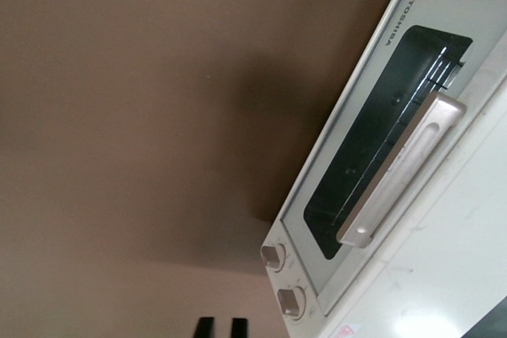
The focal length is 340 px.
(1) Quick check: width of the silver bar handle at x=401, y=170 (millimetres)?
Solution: Around 25 millimetres across.
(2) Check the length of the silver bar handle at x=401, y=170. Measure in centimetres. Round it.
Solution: About 13 centimetres.
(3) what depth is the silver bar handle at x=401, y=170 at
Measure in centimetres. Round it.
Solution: Depth: 26 centimetres.
